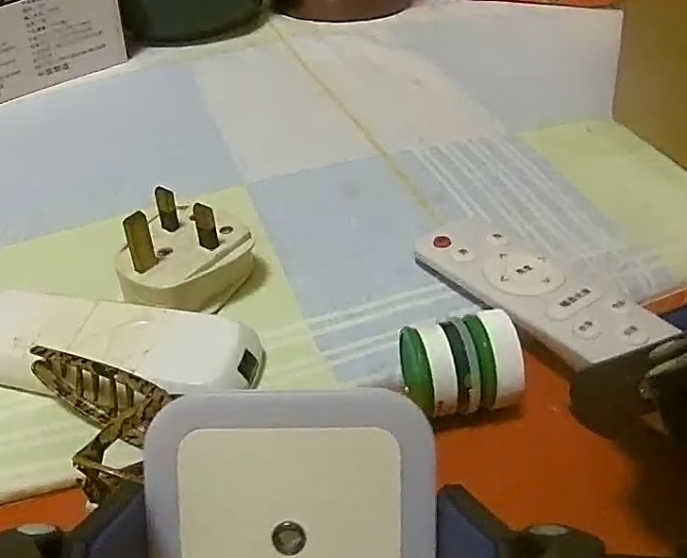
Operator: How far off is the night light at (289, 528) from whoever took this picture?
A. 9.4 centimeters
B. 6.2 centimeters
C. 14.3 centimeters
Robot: C.
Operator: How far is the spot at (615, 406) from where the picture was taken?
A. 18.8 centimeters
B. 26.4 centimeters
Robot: A.
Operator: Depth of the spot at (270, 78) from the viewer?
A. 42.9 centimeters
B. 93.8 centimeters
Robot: A.
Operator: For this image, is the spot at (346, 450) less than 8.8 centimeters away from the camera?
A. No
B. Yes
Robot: A.
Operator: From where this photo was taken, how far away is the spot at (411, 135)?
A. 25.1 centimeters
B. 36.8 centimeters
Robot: B.
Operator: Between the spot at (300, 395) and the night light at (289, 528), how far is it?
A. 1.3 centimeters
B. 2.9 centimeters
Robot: B.
